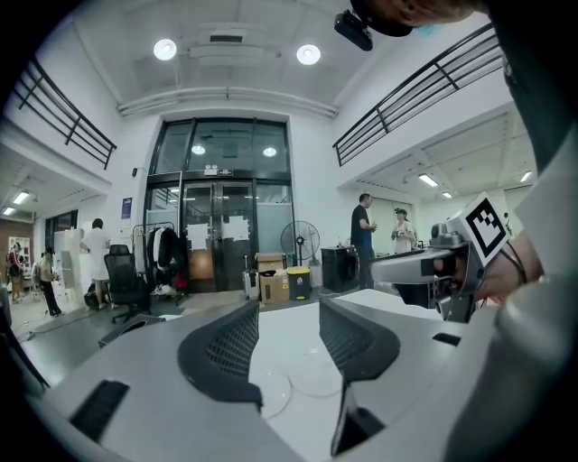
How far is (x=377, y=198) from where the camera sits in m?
3.841

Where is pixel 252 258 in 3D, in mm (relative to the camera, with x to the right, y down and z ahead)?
(-783, 554, 2936)

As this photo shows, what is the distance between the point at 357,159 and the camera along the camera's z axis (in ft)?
8.532

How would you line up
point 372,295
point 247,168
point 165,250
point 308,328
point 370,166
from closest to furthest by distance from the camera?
1. point 308,328
2. point 372,295
3. point 165,250
4. point 370,166
5. point 247,168

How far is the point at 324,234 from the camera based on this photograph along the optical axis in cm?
311.1

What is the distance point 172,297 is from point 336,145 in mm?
5405

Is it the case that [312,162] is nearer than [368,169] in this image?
No

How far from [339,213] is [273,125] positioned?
10.426 feet

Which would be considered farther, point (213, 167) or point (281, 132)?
point (281, 132)

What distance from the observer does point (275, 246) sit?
3145mm

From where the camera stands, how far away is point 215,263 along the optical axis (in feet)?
8.830

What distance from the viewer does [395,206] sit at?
4092mm

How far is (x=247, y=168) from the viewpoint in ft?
10.128

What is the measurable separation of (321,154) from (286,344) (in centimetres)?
394.7

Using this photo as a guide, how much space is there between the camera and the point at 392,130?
5.613ft

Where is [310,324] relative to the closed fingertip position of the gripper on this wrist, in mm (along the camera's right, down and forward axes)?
(80, 303, 363)

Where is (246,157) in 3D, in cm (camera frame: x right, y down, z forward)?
(-105.2, -193.1, 310.2)

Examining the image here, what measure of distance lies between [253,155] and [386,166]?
3239mm

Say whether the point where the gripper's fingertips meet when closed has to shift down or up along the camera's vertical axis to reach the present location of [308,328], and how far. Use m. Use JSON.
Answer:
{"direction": "down", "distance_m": 0.303}

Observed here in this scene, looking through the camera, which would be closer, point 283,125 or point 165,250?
point 165,250

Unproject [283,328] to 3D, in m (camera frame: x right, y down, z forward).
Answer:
(-0.018, 0.364, 0.462)

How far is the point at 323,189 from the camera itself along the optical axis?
10.551 ft

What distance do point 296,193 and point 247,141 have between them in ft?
6.592

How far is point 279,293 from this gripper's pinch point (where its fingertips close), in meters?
2.311

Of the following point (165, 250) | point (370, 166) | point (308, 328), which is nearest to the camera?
point (308, 328)

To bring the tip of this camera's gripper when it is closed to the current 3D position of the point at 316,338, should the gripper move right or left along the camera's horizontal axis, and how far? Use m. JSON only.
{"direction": "right", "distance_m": 0.088}

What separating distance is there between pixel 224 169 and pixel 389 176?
418.9 centimetres
